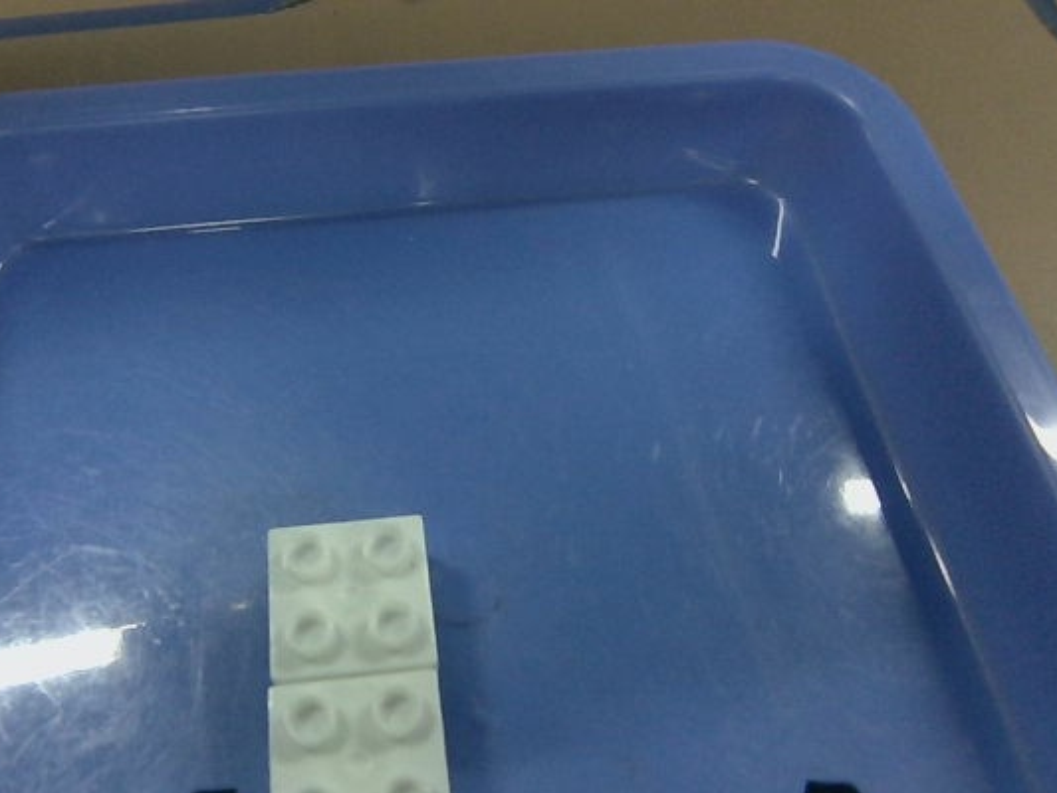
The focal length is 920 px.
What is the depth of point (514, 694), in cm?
19.4
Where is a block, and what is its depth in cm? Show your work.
Position in the image: (357, 768)
Edge pixels: (270, 781), (444, 764)
Apparent span = √((444 - 270)² + (781 - 764)²) = 175 px
Physical span ≈ 3.2 cm
Distance from the camera = focal length × physical span / apparent span = 920 × 3.2 / 175 = 16.8 cm
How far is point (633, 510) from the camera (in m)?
0.215
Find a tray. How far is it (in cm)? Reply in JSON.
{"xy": [657, 318], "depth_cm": 24.3}
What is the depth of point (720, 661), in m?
0.198
